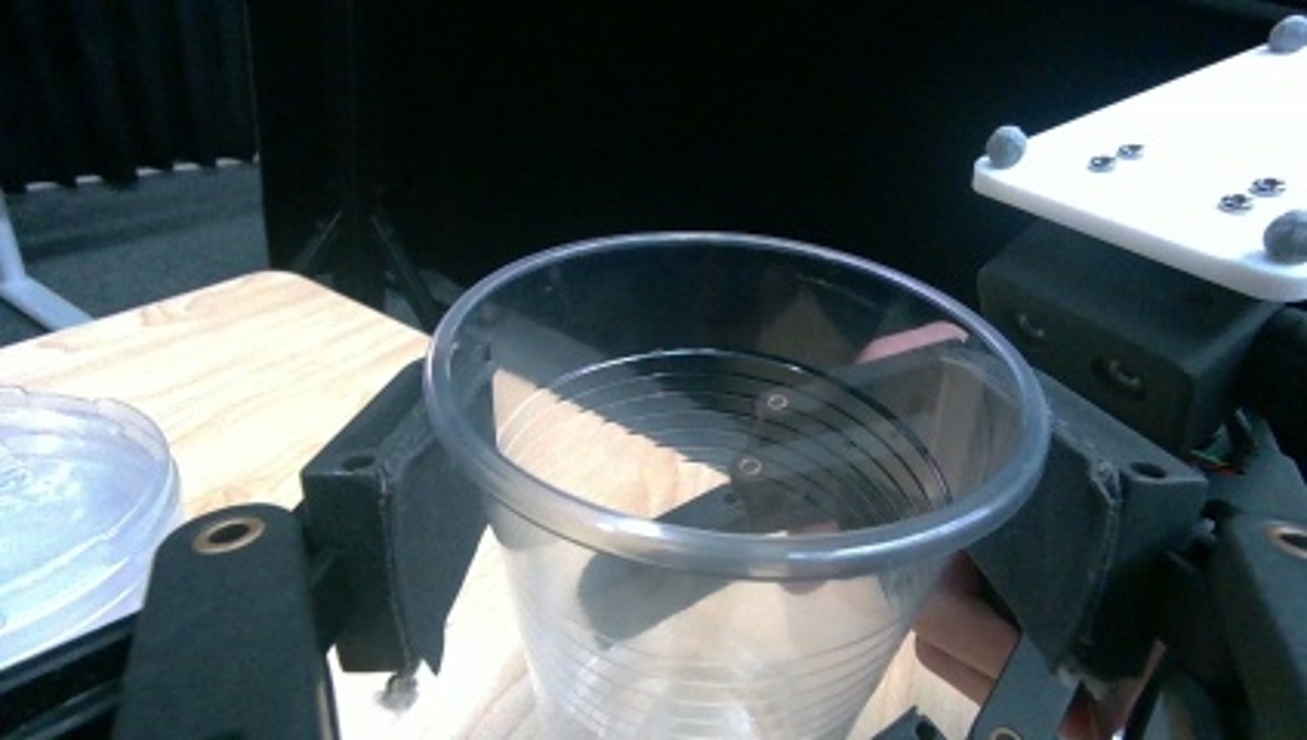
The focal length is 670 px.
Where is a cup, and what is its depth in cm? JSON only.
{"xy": [741, 423], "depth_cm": 14.0}
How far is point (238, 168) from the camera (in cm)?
211.5
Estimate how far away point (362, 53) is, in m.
1.166
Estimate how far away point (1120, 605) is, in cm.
7.4
